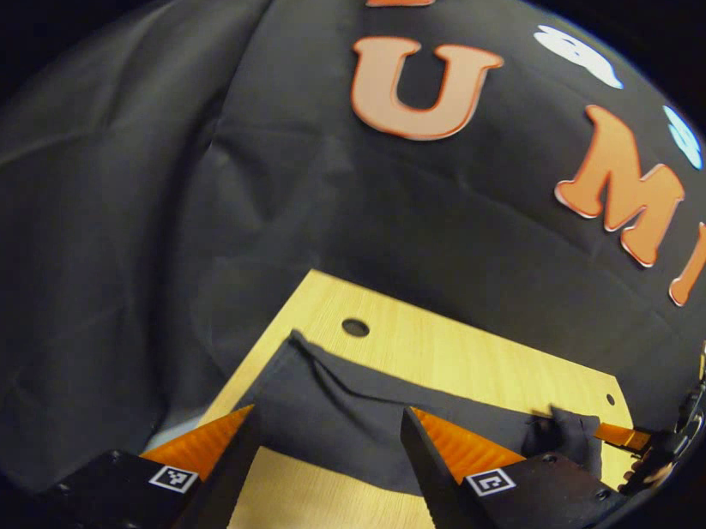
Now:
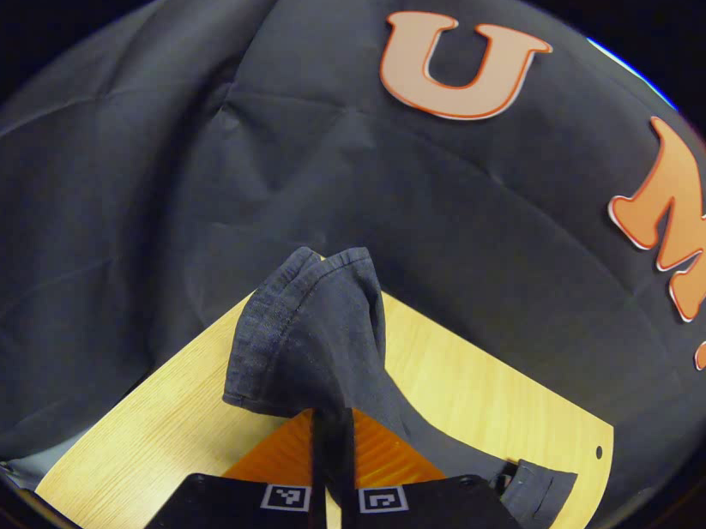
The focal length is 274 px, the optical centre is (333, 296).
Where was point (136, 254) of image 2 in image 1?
[146, 293]
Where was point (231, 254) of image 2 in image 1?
[234, 284]
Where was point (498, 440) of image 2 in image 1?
[516, 398]
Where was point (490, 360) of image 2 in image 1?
[488, 339]
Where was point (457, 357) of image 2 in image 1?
[460, 340]
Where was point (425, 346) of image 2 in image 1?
[432, 335]
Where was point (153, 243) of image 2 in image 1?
[161, 281]
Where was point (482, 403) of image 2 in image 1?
[492, 374]
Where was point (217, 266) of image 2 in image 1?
[221, 297]
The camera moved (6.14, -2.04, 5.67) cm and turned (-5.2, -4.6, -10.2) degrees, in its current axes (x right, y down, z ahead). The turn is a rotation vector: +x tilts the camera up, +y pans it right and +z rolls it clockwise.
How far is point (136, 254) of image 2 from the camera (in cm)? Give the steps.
Match in image 1: (146, 293)
Lens distortion: too large to triangulate
Estimated depth ≈ 46.3 cm
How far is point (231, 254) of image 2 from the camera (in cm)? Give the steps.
Match in image 1: (234, 284)
Lens distortion: too large to triangulate
Estimated depth ≈ 61.7 cm
